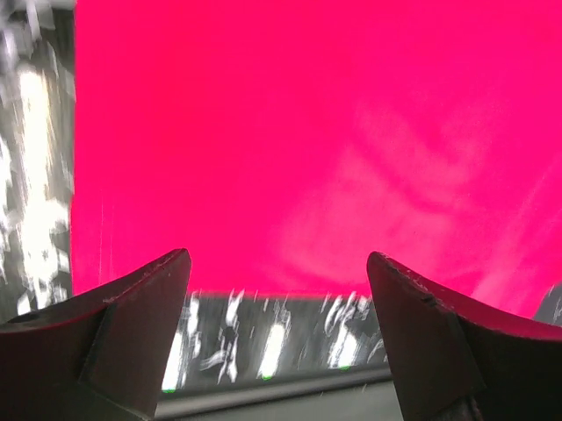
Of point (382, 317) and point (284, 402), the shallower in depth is point (382, 317).
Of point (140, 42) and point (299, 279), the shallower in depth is point (140, 42).
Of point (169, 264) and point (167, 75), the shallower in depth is point (169, 264).
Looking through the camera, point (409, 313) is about 103mm away.
